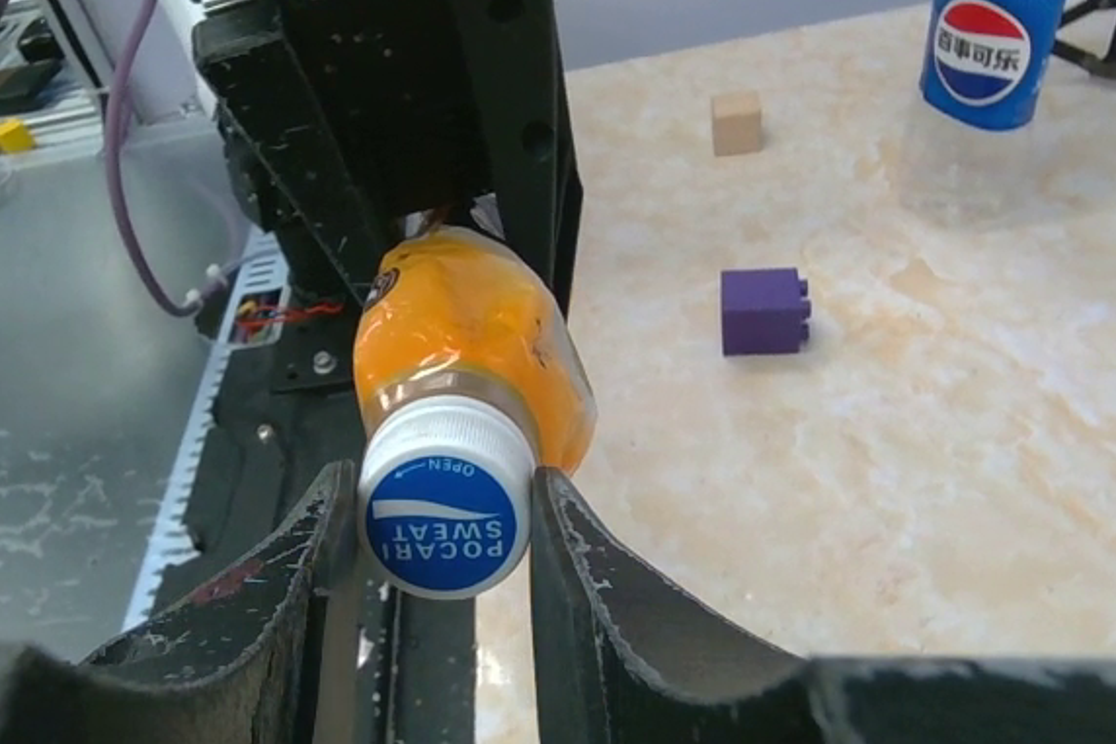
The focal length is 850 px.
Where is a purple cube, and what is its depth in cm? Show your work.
Location: (765, 291)
Opposite edges: (722, 311), (810, 311)
Size in the image = 810 - 722 = 88 px
Physical size ≈ 4.2 cm
Distance from the camera = focal length · physical size / size in the image = 850 · 4.2 / 88 = 40.6 cm
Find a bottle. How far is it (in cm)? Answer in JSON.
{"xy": [473, 389], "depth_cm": 14.9}
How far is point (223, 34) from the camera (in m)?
0.174
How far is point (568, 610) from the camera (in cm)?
8.9
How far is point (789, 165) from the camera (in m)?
0.550
